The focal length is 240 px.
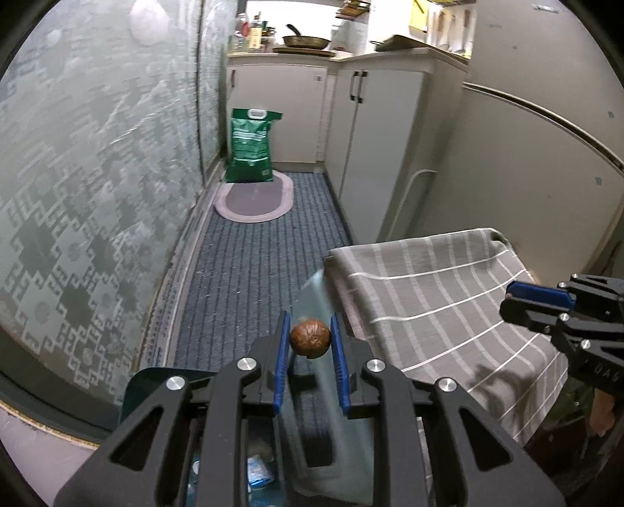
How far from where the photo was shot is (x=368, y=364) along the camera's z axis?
7.9 centimetres

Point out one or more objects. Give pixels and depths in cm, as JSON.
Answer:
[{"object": "striped floor mat", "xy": [250, 273], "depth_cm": 79.2}, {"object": "brown round shell", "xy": [310, 337], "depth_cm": 10.5}, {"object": "oval rug", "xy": [254, 201], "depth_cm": 112.0}]

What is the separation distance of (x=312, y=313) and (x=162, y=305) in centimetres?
49.0

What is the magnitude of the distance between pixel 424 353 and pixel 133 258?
1.753 feet

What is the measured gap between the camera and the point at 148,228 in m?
0.481

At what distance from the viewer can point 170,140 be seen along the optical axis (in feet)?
1.774

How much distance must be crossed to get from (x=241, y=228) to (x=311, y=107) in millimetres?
790

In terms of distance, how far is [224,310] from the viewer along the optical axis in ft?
2.221

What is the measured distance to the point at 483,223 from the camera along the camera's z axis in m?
0.351

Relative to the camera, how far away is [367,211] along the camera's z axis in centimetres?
75.9

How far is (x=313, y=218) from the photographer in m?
1.069

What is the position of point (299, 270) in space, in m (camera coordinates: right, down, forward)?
(-0.035, 0.043, 0.827)

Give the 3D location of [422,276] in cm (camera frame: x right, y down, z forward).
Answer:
(11.2, 1.8, 21.8)

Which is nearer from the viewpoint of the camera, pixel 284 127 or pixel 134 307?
pixel 134 307

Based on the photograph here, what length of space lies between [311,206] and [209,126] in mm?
679

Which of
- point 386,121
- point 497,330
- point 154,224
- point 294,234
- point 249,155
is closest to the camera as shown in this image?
point 497,330

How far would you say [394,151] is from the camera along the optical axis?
550mm

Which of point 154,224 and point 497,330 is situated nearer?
point 497,330
